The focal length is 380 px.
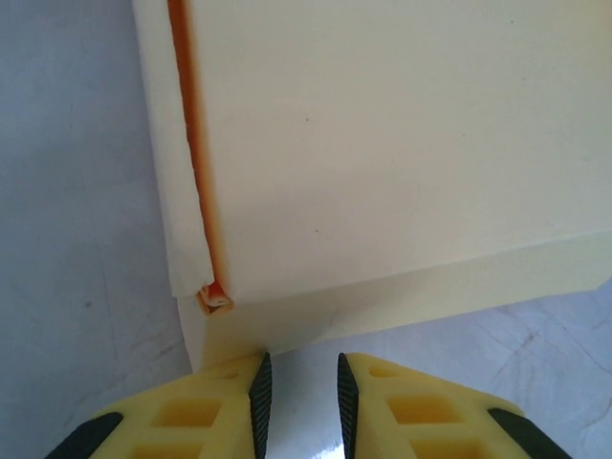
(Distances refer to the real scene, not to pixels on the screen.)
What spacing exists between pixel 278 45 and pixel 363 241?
42 millimetres

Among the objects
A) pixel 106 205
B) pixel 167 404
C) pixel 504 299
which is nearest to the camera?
pixel 167 404

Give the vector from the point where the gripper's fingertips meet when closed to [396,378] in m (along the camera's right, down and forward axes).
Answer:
(0.018, -0.006, -0.019)

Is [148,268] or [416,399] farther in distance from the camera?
[148,268]

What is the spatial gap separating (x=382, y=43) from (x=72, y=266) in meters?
0.084

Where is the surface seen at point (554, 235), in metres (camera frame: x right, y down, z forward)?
(0.055, 0.001, 0.081)

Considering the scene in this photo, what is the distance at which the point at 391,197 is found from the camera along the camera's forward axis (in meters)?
0.074

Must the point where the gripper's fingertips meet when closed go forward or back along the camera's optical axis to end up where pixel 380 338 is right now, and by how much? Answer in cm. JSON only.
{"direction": "forward", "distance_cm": 2.1}

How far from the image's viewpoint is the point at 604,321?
155 mm

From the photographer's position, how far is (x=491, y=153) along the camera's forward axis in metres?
0.081

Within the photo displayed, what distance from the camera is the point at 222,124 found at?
0.069 metres

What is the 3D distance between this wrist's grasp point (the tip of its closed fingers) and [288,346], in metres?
0.008

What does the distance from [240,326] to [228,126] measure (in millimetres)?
38

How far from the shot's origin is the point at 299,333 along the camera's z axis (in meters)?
0.087

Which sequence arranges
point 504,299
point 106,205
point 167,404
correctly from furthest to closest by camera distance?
point 504,299, point 106,205, point 167,404

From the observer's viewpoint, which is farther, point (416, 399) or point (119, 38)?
point (119, 38)

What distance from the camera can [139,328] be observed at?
89mm

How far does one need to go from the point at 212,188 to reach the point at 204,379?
0.038 metres

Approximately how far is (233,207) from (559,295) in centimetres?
14.2

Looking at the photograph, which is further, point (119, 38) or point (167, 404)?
point (119, 38)

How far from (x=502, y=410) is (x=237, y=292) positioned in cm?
4.8

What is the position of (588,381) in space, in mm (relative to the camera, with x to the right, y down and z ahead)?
(115, 60, 149)

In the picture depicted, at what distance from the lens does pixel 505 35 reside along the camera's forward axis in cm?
8.8

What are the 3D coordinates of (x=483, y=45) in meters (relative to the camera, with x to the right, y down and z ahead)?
(0.042, -0.043, 0.085)

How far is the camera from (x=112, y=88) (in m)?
0.091

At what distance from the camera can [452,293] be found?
9.6 cm

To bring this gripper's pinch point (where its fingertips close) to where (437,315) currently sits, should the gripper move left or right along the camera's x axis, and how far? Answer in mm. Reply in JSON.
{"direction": "right", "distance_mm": 41}
